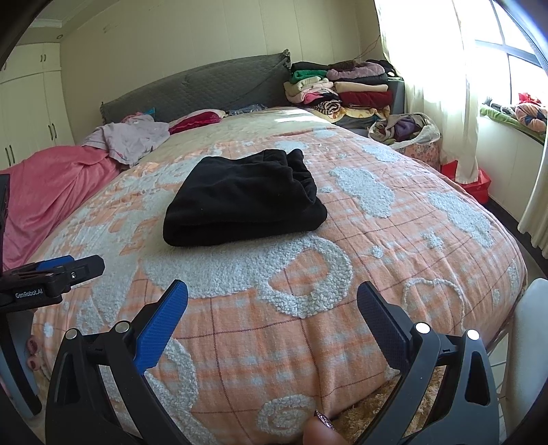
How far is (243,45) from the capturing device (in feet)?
5.462

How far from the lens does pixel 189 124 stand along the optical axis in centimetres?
146.1

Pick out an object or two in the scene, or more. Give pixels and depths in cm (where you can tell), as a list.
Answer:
- curtained window (445,68)
- grey headboard (192,86): 168.6 cm

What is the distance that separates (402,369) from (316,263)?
166 mm

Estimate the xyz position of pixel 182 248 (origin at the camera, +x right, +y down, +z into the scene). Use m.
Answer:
(-0.118, 0.031, 0.257)

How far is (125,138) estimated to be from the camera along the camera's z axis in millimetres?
853

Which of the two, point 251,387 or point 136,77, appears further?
point 136,77

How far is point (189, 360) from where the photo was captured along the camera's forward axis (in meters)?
0.148

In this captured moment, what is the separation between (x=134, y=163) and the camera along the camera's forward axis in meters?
0.805

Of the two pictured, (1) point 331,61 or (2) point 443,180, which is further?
(1) point 331,61

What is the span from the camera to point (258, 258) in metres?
0.233

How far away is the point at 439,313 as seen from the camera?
0.146 meters

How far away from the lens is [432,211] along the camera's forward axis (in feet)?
0.841

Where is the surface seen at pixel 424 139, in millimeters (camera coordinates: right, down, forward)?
(1026, -573, 1063)

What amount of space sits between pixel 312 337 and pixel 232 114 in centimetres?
193.8

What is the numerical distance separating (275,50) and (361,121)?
1.316m

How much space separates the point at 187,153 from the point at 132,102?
183.9 centimetres

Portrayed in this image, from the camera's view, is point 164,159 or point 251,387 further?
point 164,159
